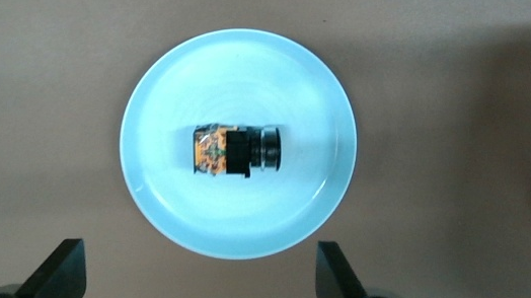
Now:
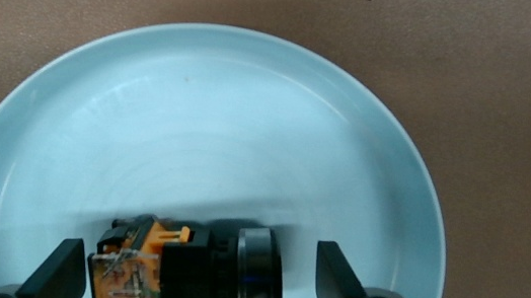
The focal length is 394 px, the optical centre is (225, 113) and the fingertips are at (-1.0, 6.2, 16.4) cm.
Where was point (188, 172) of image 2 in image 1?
[235, 101]
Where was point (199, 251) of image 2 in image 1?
[243, 133]
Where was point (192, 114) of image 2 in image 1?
[238, 72]
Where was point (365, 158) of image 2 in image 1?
[320, 95]
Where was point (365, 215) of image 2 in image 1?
[321, 123]
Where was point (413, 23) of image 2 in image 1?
[345, 33]
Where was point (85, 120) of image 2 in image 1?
[185, 74]
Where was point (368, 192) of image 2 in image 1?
[322, 112]
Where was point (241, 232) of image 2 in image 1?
[262, 128]
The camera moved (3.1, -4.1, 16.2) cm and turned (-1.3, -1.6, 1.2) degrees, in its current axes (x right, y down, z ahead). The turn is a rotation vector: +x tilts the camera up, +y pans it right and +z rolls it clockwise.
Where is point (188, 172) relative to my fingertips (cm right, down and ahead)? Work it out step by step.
Same point in image 1: (235, 101)
Lens distortion: small
Corrected for the turn = (235, 101) rotated by (1.3, 1.6, -1.2) degrees = (246, 92)
Parallax in y = 92 - 172 = -80 px
Pixels from centre = 92 - 113 = -21 px
Depth = (focal length · move down - pixels from centre · move ahead) / parallax = (394 · (-4.1) - (-21) · 16.2) / (-80) = (-1615.4 - (-340.2)) / (-80) = -1275.2 / (-80) = 15.9 cm
Right of the camera = (x - centre x) · depth / focal length = (188 - 225) · 15.9 / 394 = -1.5 cm
Down from the camera = (y - centre y) · depth / focal length = (172 - 113) · 15.9 / 394 = 2.4 cm
Offset = (right, down, depth) - fingertips = (-1.5, 2.4, 15.9) - (-1.0, 6.2, 16.4) = (-0.5, -3.8, -0.5) cm
If I closed now, would that point be between the fingertips? no
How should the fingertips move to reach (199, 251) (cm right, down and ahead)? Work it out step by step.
Same point in image 1: (243, 133)
Lens distortion: small
Corrected for the turn = (243, 133) rotated by (1.3, 1.6, -1.2) degrees = (254, 124)
Parallax in y = 124 - 251 = -127 px
Pixels from centre = 124 - 113 = 11 px
Depth = (focal length · move down - pixels from centre · move ahead) / parallax = (394 · (-4.1) - 11 · 16.2) / (-127) = (-1615.4 - 178.2) / (-127) = -1793.6 / (-127) = 14.1 cm
Right of the camera = (x - centre x) · depth / focal length = (199 - 225) · 14.1 / 394 = -0.9 cm
Down from the camera = (y - centre y) · depth / focal length = (251 - 113) · 14.1 / 394 = 4.9 cm
Offset = (right, down, depth) - fingertips = (-0.9, 4.9, 14.1) - (-1.0, 6.2, 16.4) = (0.1, -1.3, -2.3) cm
If I closed now, would that point be between the fingertips? maybe
